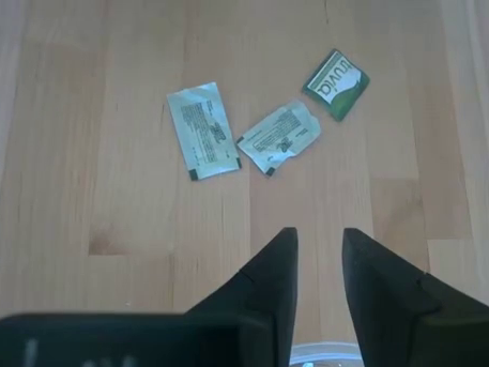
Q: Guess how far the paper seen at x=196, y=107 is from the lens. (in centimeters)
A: roughly 23.3 centimetres
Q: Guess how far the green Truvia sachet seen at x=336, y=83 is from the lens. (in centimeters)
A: roughly 27.3 centimetres
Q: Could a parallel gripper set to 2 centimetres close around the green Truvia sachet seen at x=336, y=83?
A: no
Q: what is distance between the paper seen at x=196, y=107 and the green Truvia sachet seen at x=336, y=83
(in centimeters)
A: roughly 11.2 centimetres
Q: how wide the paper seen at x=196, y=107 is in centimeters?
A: roughly 3.4 centimetres
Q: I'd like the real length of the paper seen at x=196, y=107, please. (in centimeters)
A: roughly 6.1 centimetres
